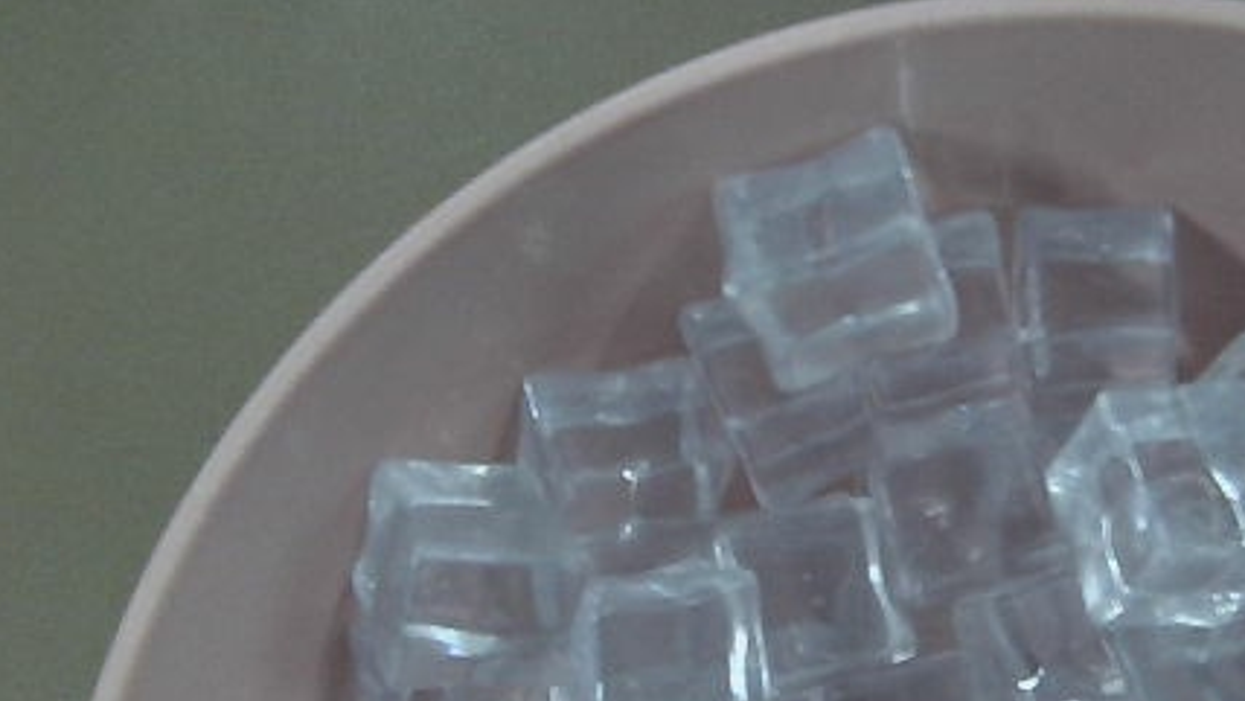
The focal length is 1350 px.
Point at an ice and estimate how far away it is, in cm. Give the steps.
Pixel: (839, 280)
Opposite edges: (729, 296), (930, 227)
Size in pixels = √((930 − 729)² + (296 − 227)²) = 213 px
Real size ≈ 2.5 cm
Depth = focal length × real size ÷ size in pixels = 1350 × 2.5 ÷ 213 = 15.8 cm
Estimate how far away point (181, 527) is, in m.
0.146
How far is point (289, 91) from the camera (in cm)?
26.7
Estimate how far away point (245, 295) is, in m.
0.260
